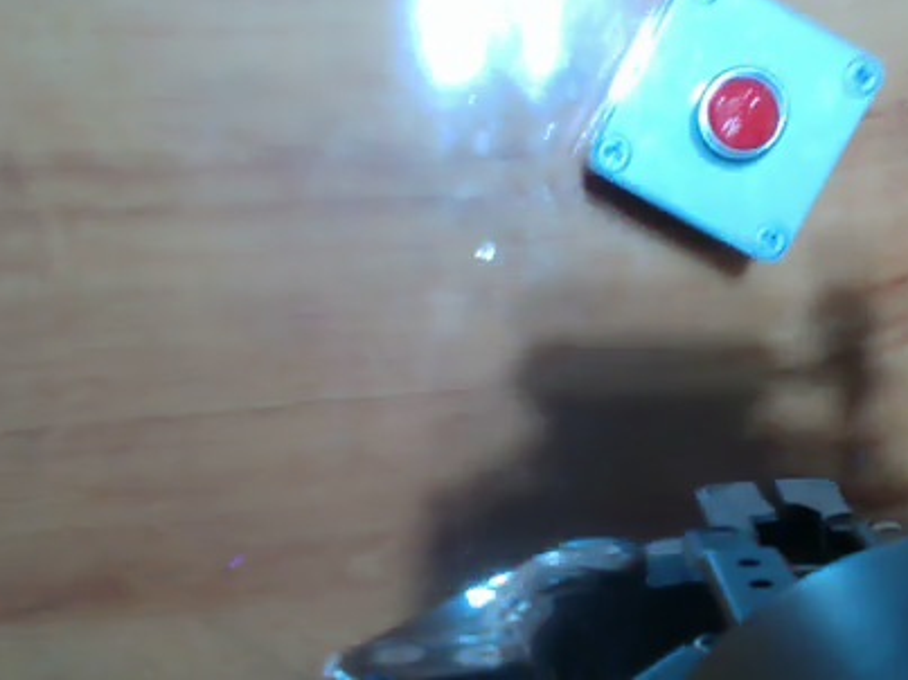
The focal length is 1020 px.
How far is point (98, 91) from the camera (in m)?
0.403
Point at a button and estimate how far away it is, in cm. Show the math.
Position in the image: (740, 109)
Edge pixels: (741, 70), (741, 158)
Size in pixels = 158 - 70 = 88 px
Actual size ≈ 2.8 cm
Distance from the camera = focal length * actual size / size in pixels = 1020 * 2.8 / 88 = 32.5 cm
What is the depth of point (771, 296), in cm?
42.7
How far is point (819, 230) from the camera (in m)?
0.425
